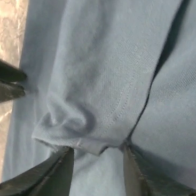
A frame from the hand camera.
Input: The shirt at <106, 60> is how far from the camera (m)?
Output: ~0.147 meters
